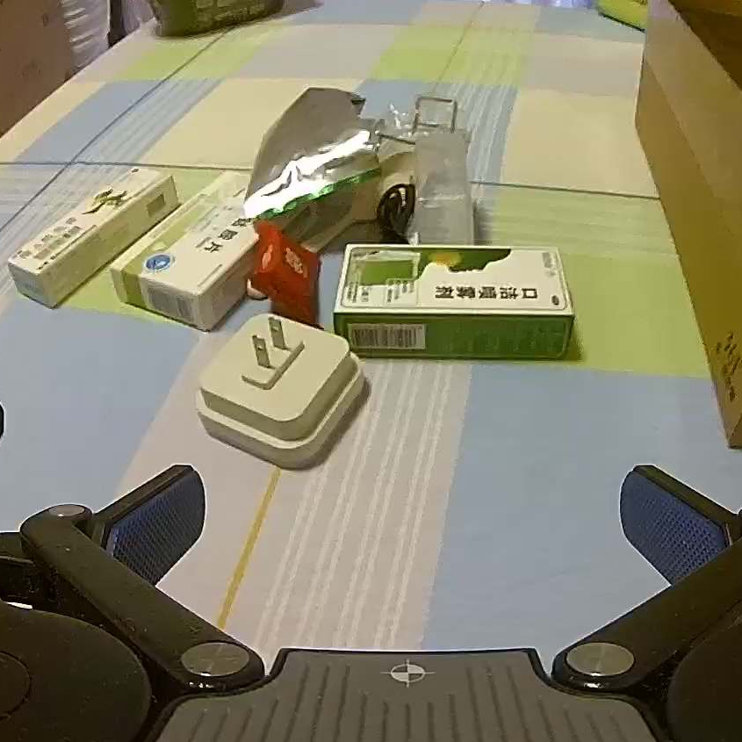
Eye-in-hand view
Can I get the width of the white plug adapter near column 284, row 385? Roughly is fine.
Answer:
7 cm
